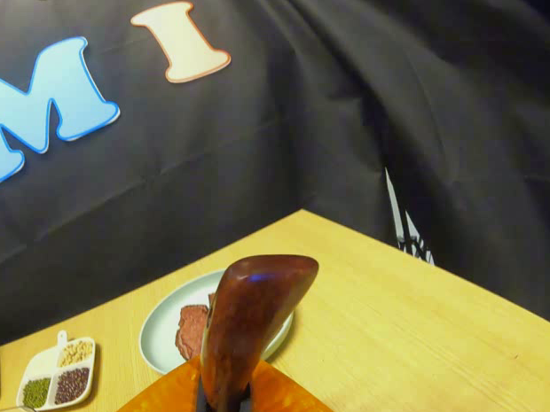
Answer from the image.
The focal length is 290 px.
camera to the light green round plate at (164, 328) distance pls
I'd say 0.311 m.
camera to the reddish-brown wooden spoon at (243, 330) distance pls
I'd say 0.075 m.
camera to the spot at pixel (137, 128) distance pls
I'd say 0.527 m.
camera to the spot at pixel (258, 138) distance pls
I'd say 0.624 m.
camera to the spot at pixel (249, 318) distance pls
I'd say 0.074 m.
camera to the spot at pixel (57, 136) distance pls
I'd say 0.447 m.
